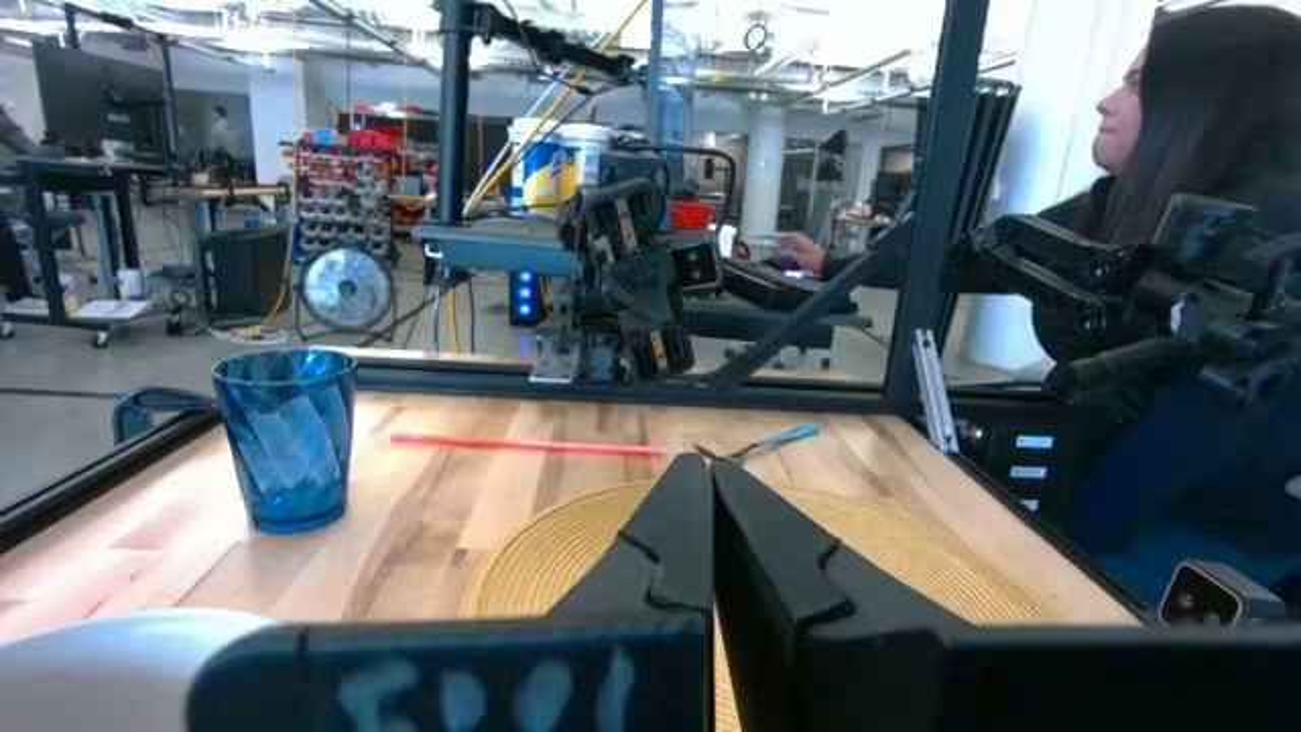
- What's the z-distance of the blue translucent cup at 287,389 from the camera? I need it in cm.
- ~37.3 centimeters
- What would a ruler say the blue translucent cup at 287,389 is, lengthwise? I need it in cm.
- ~11.8 centimeters
